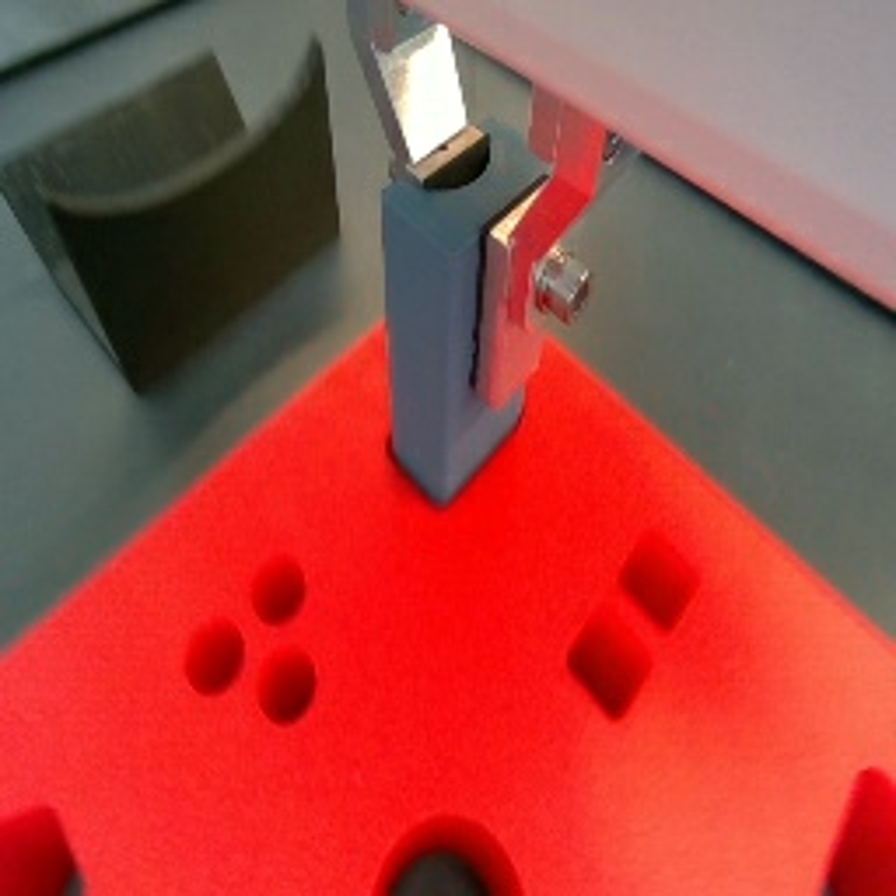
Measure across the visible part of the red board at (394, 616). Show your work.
Physical size ~ 22.0 cm
Edges: (50, 616), (859, 616)
Apparent size = 859 - 50 = 809 px
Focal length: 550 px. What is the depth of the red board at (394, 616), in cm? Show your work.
Depth = focal length * physical size / apparent size = 550 * 22.0 / 809 = 15.0 cm
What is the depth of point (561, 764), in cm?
13.2
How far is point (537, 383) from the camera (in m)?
0.185
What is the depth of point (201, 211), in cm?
22.3
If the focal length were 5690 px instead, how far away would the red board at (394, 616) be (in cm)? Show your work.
Depth = focal length * physical size / apparent size = 5690 * 22.0 / 809 = 154.7 cm
